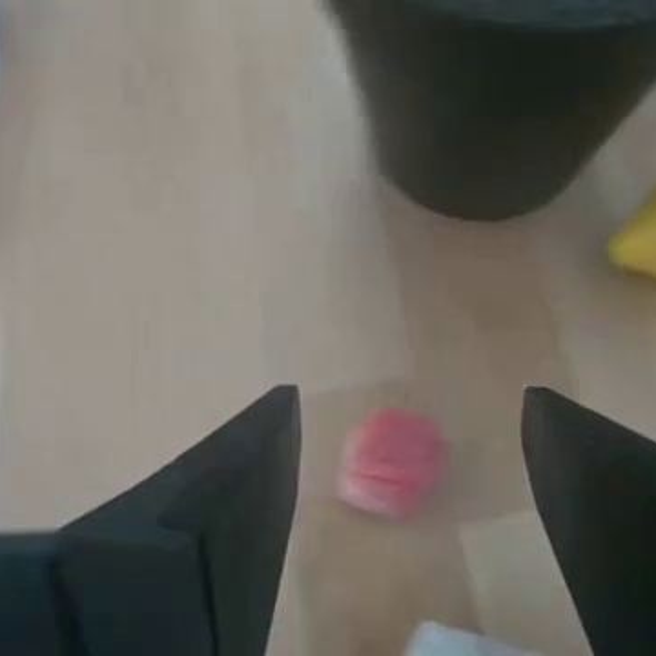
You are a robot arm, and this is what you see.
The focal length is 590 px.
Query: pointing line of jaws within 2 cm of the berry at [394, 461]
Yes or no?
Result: no
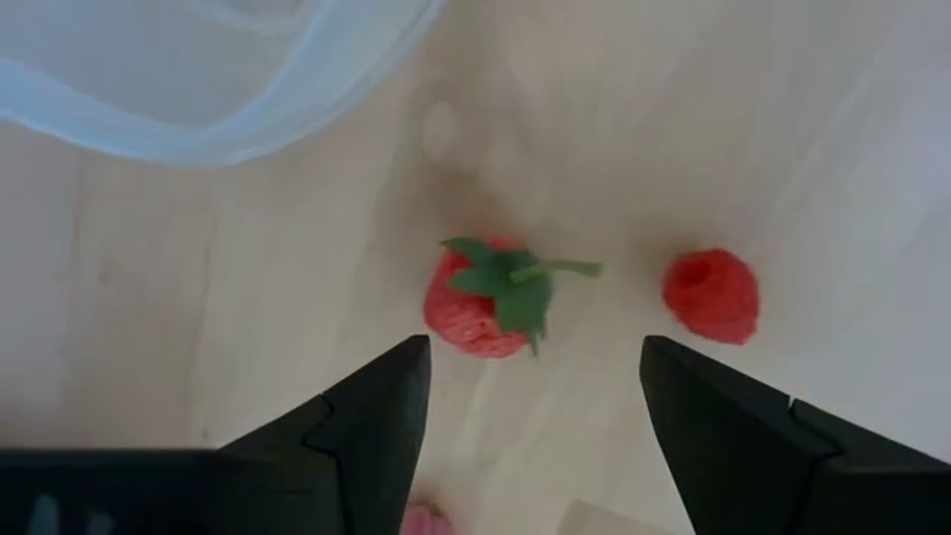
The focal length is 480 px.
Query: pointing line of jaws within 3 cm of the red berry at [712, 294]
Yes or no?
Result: no
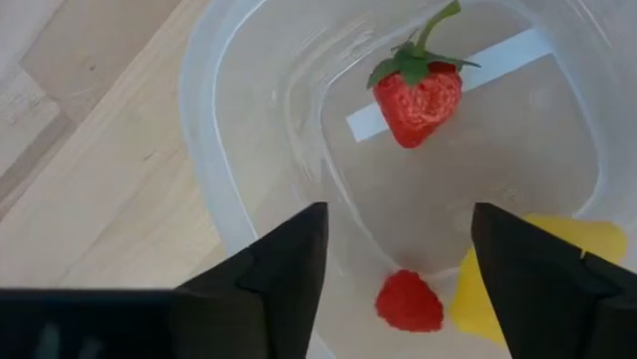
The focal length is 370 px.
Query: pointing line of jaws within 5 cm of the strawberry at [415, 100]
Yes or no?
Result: yes
